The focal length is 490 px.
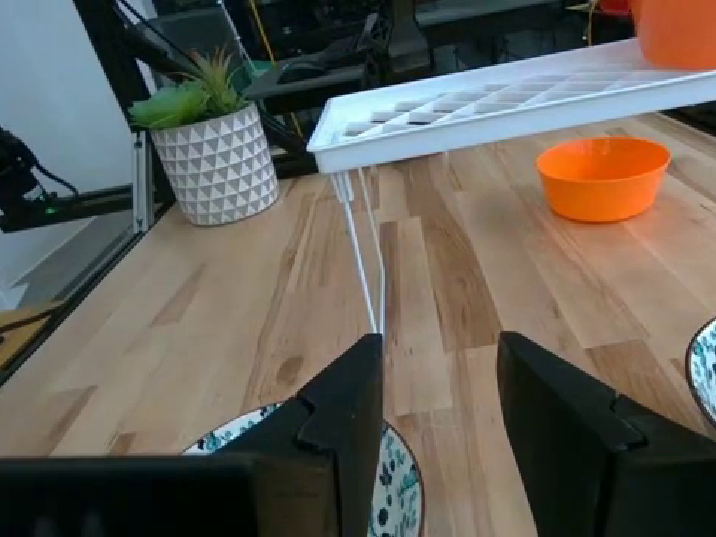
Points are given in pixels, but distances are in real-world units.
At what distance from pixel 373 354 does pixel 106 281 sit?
54.3cm

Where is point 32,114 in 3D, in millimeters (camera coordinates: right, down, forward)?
(-1671, -795, 2600)

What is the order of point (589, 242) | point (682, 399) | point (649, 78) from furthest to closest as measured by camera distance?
point (589, 242) > point (649, 78) > point (682, 399)

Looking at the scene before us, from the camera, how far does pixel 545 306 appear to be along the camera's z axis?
0.343m

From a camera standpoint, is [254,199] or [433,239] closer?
[433,239]

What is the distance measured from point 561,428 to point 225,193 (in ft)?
1.928

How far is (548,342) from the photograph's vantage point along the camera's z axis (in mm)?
311

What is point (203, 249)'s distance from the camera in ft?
1.902

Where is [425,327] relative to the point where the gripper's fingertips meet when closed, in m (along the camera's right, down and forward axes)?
(0.031, 0.025, 0.248)

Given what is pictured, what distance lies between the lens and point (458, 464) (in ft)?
0.818

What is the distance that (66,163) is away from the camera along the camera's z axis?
108.64 inches

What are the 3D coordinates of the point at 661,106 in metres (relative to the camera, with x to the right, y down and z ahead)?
(0.157, -0.084, 0.234)

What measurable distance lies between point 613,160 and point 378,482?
0.412 meters

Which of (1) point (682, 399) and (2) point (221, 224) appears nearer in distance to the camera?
(1) point (682, 399)

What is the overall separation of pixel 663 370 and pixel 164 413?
32.3 centimetres

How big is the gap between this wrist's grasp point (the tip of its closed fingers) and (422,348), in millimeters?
234

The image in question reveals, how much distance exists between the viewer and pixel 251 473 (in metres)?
0.036

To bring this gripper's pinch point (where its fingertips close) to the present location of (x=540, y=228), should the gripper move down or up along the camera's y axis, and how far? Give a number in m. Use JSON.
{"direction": "up", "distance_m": 0.056}

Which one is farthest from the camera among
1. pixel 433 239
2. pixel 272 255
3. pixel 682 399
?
pixel 272 255

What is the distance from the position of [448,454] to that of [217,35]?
3.246 m

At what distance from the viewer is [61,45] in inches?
107.79

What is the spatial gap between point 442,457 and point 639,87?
0.717ft

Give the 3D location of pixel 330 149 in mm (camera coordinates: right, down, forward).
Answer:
(-14, -62, 255)

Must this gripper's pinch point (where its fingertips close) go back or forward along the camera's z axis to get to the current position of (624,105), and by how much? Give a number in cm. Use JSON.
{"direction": "forward", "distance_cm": 12.8}

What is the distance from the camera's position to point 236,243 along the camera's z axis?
57.2 cm

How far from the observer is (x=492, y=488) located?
0.761ft

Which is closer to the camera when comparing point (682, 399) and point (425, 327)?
point (682, 399)
